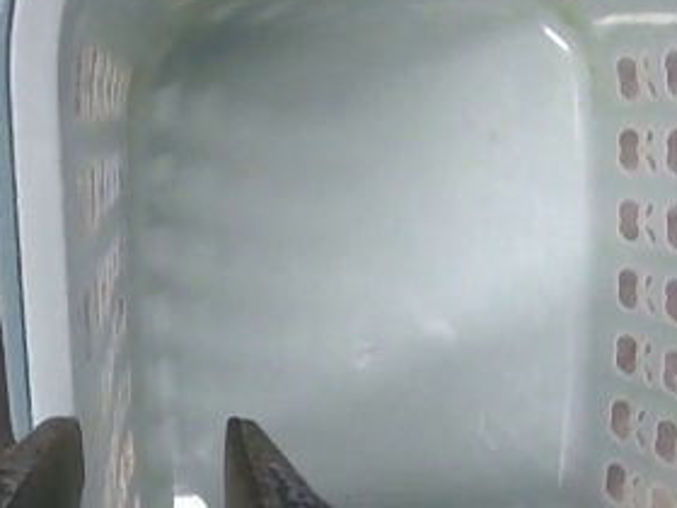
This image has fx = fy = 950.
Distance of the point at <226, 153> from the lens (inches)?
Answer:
It's 12.4 in away.
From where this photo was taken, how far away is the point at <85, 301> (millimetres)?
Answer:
It's about 155 mm away.
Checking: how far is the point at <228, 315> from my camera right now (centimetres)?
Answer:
Depth: 32.3 cm.
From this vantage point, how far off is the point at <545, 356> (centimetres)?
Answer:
Depth: 34.2 cm.
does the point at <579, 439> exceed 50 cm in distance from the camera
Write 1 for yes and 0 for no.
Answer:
0
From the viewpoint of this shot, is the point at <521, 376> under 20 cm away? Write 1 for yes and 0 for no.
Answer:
0
